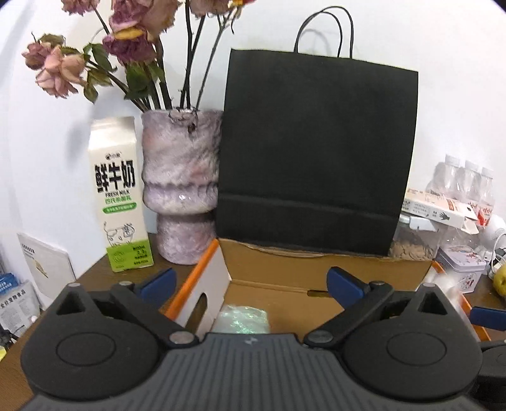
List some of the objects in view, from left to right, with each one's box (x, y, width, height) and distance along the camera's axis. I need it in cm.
milk carton: [88, 117, 65, 155]; 27.9 cm
dried rose: [102, 27, 54, 37]; 18.0 cm
stone flower vase: [142, 109, 80, 155]; 29.9 cm
cardboard box: [165, 239, 266, 100]; 32.1 cm
black paper bag: [217, 50, 201, 205]; 27.9 cm
clear plastic food container: [389, 213, 59, 48]; 30.8 cm
cardboard box: [402, 189, 76, 45]; 25.0 cm
clear plastic bottle: [426, 154, 34, 44]; 33.6 cm

